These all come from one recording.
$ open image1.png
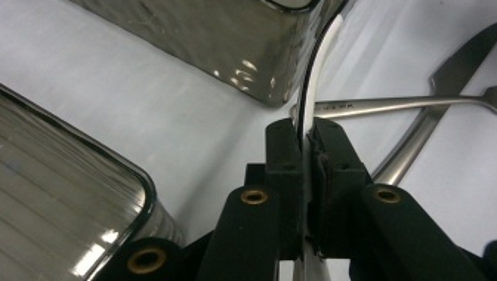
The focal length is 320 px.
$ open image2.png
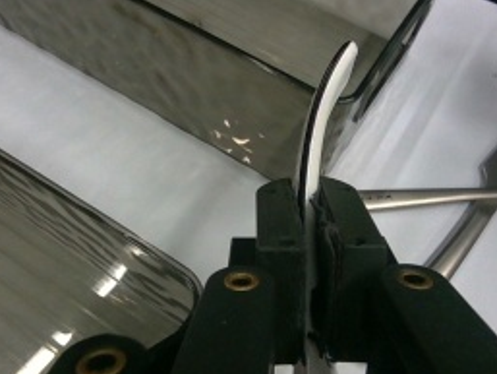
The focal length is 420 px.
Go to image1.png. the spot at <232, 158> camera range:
7.3 inches
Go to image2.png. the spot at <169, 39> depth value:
7.5 inches
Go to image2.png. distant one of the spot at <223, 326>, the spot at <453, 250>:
The spot at <453, 250>
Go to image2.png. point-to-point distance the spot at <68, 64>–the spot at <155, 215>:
4.7 inches
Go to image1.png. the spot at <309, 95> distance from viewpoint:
3.3 inches
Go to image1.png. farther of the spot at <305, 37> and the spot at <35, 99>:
The spot at <35, 99>
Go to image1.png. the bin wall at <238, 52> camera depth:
6.7 inches
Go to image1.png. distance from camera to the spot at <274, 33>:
5.6 inches
